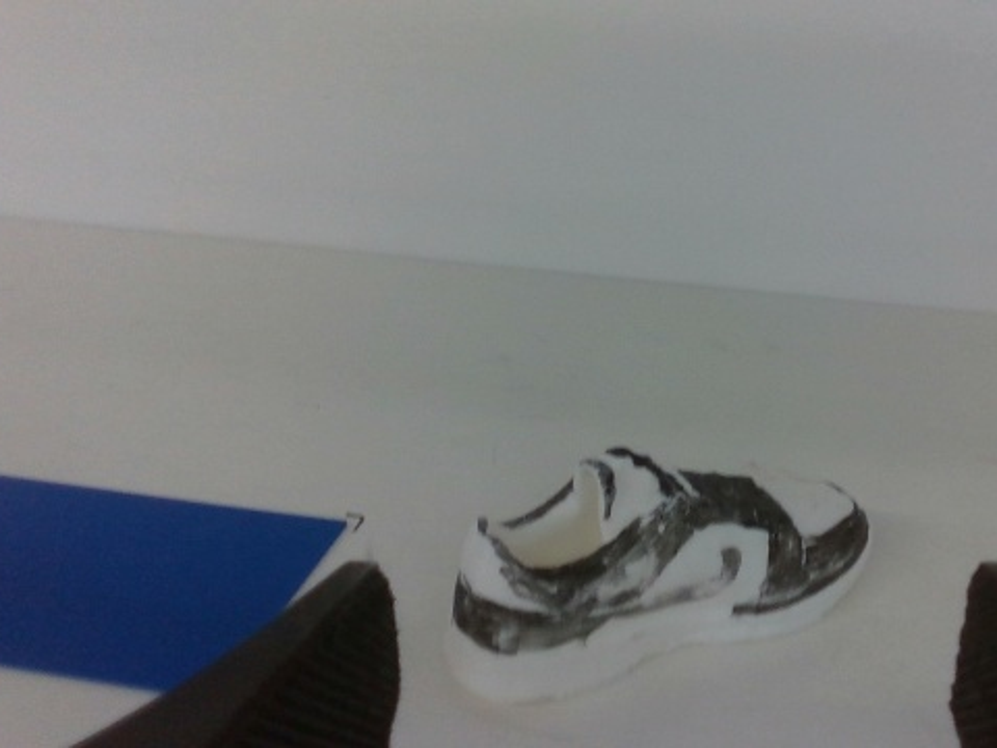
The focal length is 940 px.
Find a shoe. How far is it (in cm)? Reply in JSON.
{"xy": [663, 557], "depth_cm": 33.3}
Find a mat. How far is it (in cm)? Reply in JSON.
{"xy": [136, 582], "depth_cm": 36.5}
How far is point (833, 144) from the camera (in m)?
0.603
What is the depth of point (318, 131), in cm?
63.6
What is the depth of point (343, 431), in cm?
46.9
